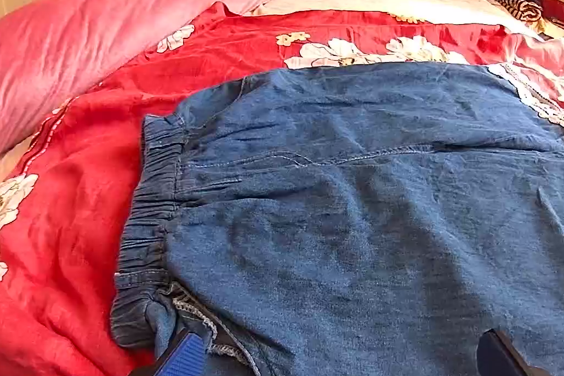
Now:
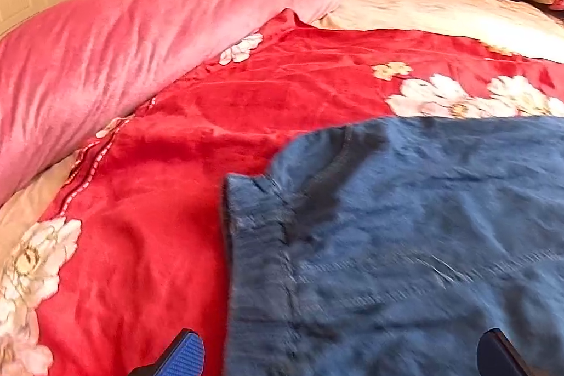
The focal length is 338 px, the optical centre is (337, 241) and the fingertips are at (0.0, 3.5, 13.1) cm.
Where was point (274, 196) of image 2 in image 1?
[179, 127]
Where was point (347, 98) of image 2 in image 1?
[251, 62]
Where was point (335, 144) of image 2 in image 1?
[234, 93]
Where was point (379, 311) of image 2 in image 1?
[239, 184]
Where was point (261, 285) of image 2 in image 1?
[157, 179]
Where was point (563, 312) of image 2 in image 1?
[419, 189]
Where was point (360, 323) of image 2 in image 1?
[224, 193]
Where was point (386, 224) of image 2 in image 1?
[261, 137]
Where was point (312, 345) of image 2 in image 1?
[186, 210]
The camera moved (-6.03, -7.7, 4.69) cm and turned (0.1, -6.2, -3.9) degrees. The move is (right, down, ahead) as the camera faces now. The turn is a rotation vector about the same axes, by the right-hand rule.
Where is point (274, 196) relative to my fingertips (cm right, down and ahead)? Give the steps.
Match in image 1: (179, 127)
Lens distortion: too large to triangulate
Depth ≈ 22.6 cm
Right of the camera = (x − centre x) × depth / focal length = (274 − 337) × 22.6 / 338 = -4.2 cm
Down from the camera = (y − centre y) × depth / focal length = (196 − 241) × 22.6 / 338 = -3.0 cm
From the fingertips = (right, down, depth) − fingertips = (-4.2, -3.0, 22.6) − (0.0, 3.5, 13.1) = (-4.2, -6.5, 9.5) cm
Between the fingers? no
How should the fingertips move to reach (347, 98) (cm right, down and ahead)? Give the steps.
Match in image 1: (251, 62)
Lens distortion: too large to triangulate
Depth ≈ 32.3 cm
Right of the camera ≈ 1.0 cm
Down from the camera ≈ -14.5 cm
From the fingertips = (right, down, depth) − fingertips = (1.0, -14.5, 32.3) − (0.0, 3.5, 13.1) = (1.0, -18.0, 19.2) cm
Between the fingers? no
